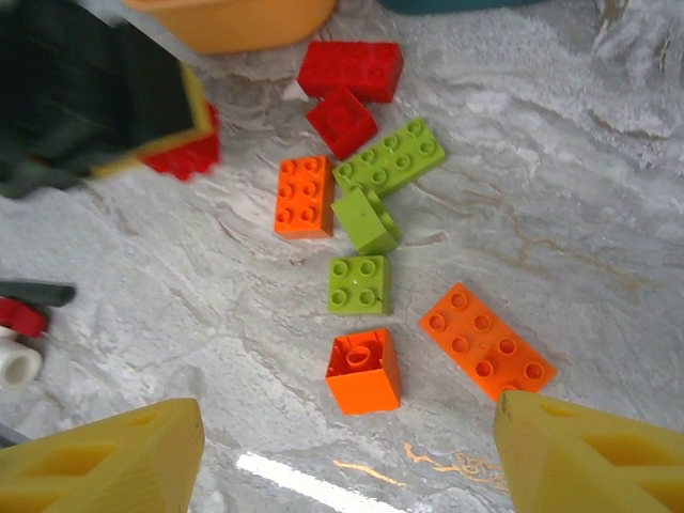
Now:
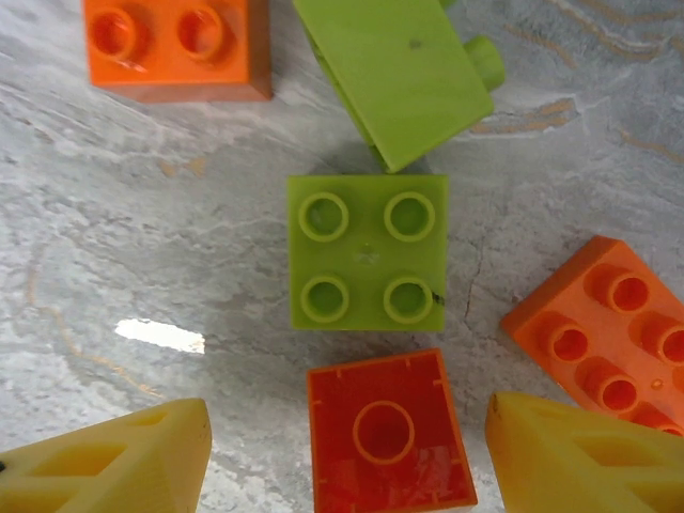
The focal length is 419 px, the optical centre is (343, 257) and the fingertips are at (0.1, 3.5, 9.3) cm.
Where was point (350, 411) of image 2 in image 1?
[347, 351]
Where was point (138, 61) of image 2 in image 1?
[288, 223]
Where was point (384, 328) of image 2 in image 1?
[358, 310]
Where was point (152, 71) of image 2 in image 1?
[292, 226]
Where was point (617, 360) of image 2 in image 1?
[456, 330]
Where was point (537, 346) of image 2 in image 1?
[427, 327]
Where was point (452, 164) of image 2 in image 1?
[398, 257]
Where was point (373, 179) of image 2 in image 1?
[357, 257]
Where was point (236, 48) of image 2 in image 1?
[317, 218]
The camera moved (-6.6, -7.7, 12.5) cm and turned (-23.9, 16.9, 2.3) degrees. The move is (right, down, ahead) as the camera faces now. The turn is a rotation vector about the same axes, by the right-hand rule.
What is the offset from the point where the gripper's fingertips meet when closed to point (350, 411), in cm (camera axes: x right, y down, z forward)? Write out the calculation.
Match in image 1: (347, 351)
Lens distortion: small
Corrected for the turn = (347, 351) rotated by (23.9, -16.9, -2.3) degrees = (219, 175)
Parallax in y = 175 − 411 = -236 px
Pixels from centre = 175 − 257 = -82 px
Depth = (focal length × move down − pixels from centre × move ahead) ÷ parallax = (419 × (-7.7) − (-82) × 12.5) ÷ (-236) = (-3226.3 − (-1025)) ÷ (-236) = -2201.3 ÷ (-236) = 9.3 cm
Right of the camera = (x − centre x) × depth ÷ focal length = (350 − 343) × 9.3 ÷ 419 = 0.2 cm
Down from the camera = (y − centre y) × depth ÷ focal length = (411 − 257) × 9.3 ÷ 419 = 3.4 cm
Offset = (right, down, depth) − fingertips = (0.2, 3.4, 9.3) − (0.1, 3.5, 9.3) = (0.1, -0.1, 0.0) cm
Between the fingers? yes
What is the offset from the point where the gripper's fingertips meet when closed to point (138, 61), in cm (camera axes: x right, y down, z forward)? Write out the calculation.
Match in image 1: (288, 223)
Lens distortion: too large to triangulate
Depth ≈ 7.8 cm
Right of the camera = (x − centre x) × depth ÷ focal length = (138 − 343) × 7.8 ÷ 419 = -3.8 cm
Down from the camera = (y − centre y) × depth ÷ focal length = (61 − 257) × 7.8 ÷ 419 = -3.6 cm
Offset = (right, down, depth) − fingertips = (-3.8, -3.6, 7.8) − (0.1, 3.5, 9.3) = (-3.9, -7.1, -1.5) cm
Between the fingers? no
